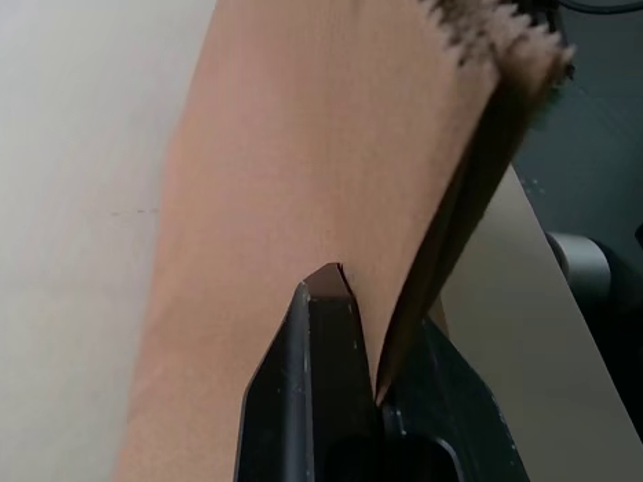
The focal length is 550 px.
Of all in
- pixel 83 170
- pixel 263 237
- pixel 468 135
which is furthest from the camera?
pixel 83 170

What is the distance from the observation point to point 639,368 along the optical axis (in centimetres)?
31.6

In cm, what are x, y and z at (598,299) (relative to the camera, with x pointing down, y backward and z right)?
(4.0, -36.8, 18.6)

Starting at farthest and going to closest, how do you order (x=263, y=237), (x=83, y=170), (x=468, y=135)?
(x=83, y=170) > (x=263, y=237) > (x=468, y=135)

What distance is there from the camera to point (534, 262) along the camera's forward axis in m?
0.225

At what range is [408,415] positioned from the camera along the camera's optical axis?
62 mm

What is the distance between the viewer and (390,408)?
0.063 meters

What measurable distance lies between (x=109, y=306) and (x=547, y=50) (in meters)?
0.174

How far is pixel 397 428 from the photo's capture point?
0.061 m

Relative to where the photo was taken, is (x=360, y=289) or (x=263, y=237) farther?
(x=263, y=237)

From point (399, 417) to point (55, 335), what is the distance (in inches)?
6.14

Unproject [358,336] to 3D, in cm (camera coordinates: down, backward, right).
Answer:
(1.2, -7.0, 0.5)

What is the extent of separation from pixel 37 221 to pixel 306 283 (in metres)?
0.174

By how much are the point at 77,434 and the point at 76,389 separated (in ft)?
0.051

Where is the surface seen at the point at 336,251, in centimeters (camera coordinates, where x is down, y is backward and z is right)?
(0.2, -9.1, 0.2)

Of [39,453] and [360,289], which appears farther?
[39,453]

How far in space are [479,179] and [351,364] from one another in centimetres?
2.7

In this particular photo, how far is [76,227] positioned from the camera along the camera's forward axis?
21.3cm

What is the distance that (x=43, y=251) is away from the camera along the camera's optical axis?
8.02 inches

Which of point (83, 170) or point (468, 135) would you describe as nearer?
point (468, 135)

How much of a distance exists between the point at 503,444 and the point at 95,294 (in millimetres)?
168

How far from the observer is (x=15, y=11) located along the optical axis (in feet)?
1.033

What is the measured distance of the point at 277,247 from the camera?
114 millimetres
